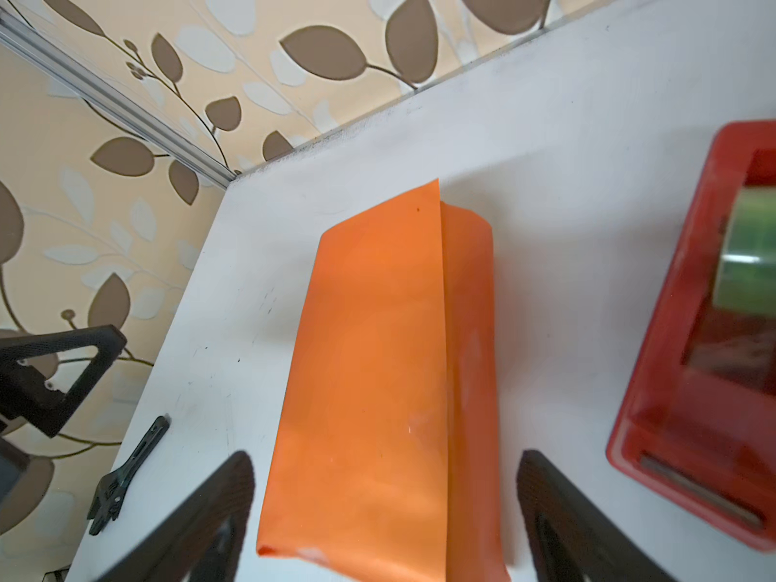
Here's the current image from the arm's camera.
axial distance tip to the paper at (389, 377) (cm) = 8.3
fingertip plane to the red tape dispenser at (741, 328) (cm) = 4.1
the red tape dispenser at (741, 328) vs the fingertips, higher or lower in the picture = higher
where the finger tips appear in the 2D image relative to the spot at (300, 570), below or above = above
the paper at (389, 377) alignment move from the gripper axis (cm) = 0.4 right, 4.2 down
